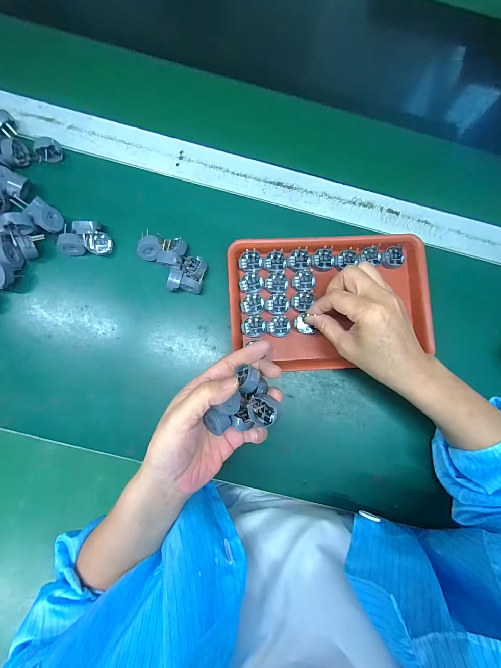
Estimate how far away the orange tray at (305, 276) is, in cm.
35.1
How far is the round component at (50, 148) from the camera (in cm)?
35.5
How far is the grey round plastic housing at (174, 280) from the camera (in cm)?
34.7
